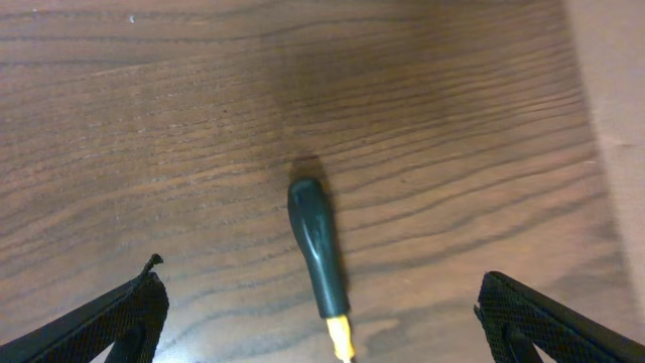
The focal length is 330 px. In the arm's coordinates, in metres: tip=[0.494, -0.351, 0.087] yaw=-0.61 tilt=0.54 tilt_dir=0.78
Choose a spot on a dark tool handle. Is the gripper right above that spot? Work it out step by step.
Dark tool handle: at (309, 206)
Going straight down, the gripper lands at: (303, 260)
Error right in the picture ≈ 0.002 m
Error up in the picture ≈ 0.028 m
Picture right, in the arm's axes = (cos(yaw), sin(yaw)) = (cos(-0.61), sin(-0.61)) = (0.820, -0.573)
Picture up, in the arm's axes = (-sin(yaw), cos(yaw)) = (0.573, 0.820)
Move = error right × picture right + error up × picture up = 0.002 × (0.820, -0.573) + 0.028 × (0.573, 0.820) = (0.018, 0.022) m
New position = tip + move = (0.494, -0.351) + (0.018, 0.022) = (0.512, -0.329) m
Distance to move = √(0.018² + 0.022²) = 0.028 m
Lined up (within 0.02 m)? 0.028 ≥ 0.02, so no
